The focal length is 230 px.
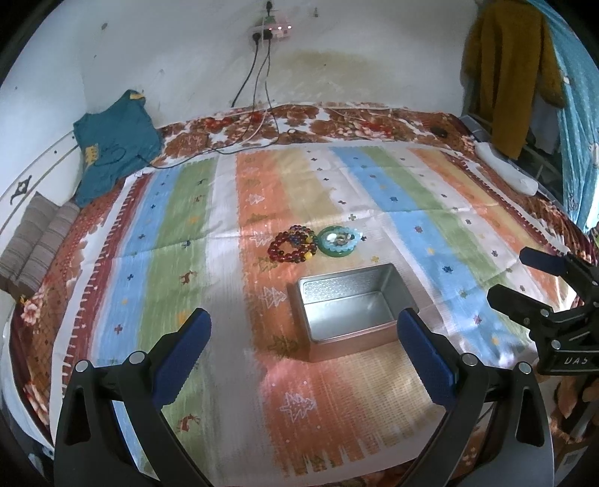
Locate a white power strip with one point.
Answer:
(505, 169)

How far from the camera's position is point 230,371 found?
0.25 metres

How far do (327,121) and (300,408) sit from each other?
3.193 ft

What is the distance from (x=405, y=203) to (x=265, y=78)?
2.710 feet

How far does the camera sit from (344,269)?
0.39 m

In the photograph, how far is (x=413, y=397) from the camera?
0.712 feet

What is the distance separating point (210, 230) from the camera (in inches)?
17.01

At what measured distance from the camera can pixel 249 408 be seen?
213 mm

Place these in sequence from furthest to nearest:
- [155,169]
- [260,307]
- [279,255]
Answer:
[155,169], [279,255], [260,307]

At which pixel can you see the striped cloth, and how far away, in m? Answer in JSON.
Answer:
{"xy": [430, 209], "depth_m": 0.506}

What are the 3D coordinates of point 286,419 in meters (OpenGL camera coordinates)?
(-0.019, -0.195, -0.207)

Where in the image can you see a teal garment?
(112, 150)

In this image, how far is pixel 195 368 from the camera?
24.7cm

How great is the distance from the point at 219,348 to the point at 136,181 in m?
0.64

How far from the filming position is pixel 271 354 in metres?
0.27

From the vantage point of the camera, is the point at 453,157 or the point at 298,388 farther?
the point at 453,157

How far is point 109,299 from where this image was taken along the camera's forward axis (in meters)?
0.30

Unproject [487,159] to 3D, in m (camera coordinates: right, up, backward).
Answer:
(0.881, 0.419, -0.783)

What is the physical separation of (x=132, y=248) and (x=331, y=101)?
3.364 ft

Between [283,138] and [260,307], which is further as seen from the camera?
[283,138]
